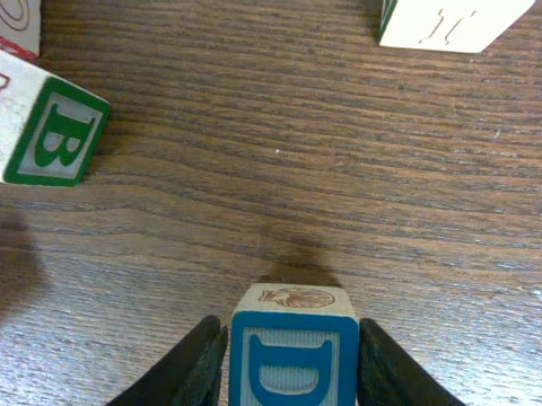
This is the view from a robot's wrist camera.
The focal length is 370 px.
Operator: What is the true 3D distance from point (451, 134) to point (23, 139)?
Robot: 11.9 cm
Operator: Tell me how far into the scene point (504, 134) sits, measured from the camera.
Robot: 11.0 cm
Operator: Calculate the distance from point (469, 179) to point (504, 134).
Robot: 1.8 cm
Operator: Quick one: depth of point (469, 179)?
Robot: 11.0 cm
Operator: Could you estimate how far point (518, 325) is from the camera?
Robot: 10.8 cm
Operator: distance from camera to point (409, 195)?
Robot: 11.2 cm
Operator: Point (490, 98) is how far from the camera?
Robot: 11.0 cm
